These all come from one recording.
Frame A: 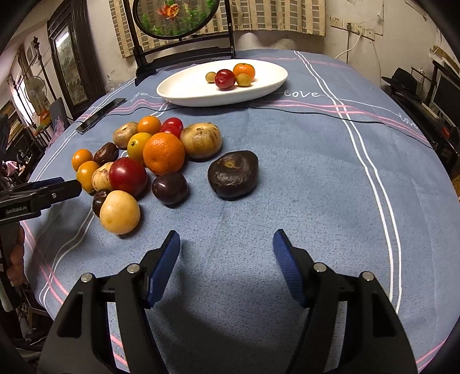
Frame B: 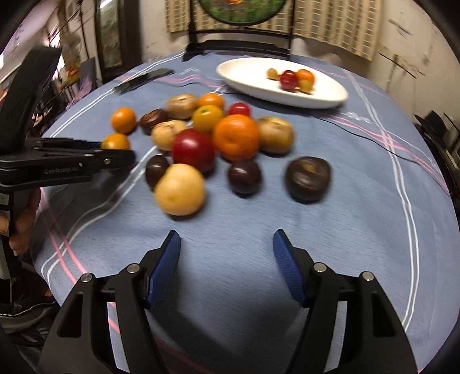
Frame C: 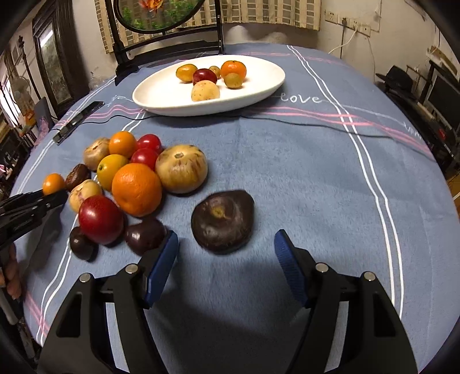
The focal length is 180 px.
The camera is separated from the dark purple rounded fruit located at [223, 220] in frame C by 11.1 centimetres.
